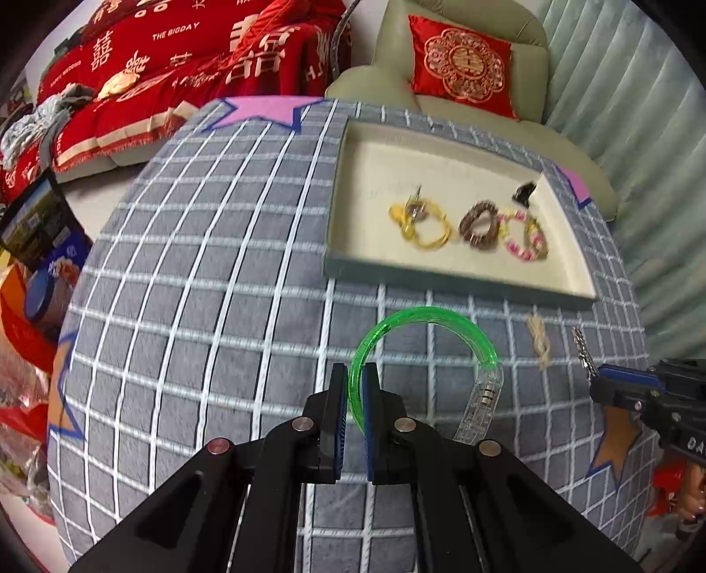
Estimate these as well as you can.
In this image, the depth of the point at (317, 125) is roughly 31.3 centimetres.
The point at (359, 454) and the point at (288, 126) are 38.1 centimetres apart.
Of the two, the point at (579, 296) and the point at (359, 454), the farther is the point at (579, 296).
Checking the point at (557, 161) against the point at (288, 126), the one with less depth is the point at (288, 126).
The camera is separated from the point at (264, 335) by 18.5 centimetres.
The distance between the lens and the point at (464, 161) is 31.0 centimetres.
